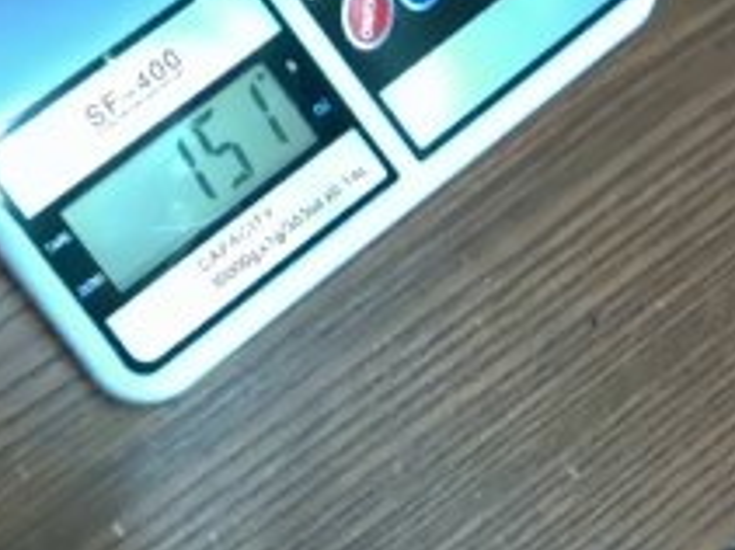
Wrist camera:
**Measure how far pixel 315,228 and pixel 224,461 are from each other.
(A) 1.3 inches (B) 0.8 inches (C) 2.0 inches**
C

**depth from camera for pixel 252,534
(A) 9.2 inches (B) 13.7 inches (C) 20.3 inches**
A

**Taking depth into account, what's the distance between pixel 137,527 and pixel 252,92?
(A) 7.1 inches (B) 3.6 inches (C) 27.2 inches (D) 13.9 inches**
B

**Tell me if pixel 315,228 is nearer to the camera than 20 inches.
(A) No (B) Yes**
B

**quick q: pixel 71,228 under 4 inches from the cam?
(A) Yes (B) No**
B

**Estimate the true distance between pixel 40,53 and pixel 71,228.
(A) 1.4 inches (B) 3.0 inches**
A

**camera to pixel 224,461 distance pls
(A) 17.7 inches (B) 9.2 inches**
B

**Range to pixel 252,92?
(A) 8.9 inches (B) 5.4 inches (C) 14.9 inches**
A

